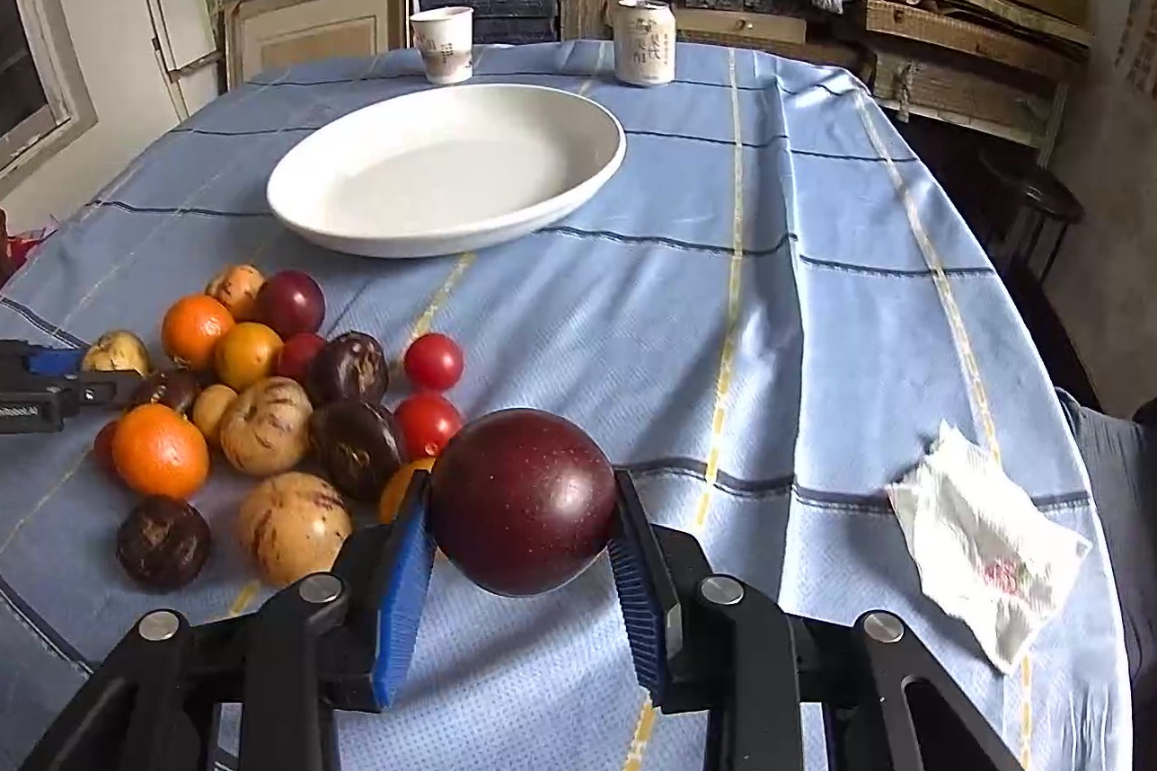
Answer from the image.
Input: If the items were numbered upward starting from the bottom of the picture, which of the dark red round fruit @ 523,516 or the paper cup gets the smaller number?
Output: the dark red round fruit
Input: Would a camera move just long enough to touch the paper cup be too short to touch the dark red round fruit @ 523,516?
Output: no
